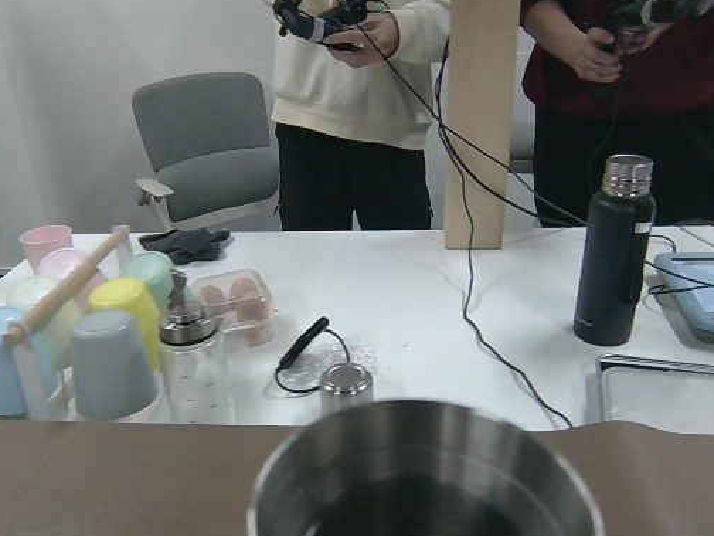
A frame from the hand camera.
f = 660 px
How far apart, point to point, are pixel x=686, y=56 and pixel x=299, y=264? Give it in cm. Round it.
88
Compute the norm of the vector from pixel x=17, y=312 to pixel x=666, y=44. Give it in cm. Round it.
125
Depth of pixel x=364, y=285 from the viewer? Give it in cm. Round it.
99
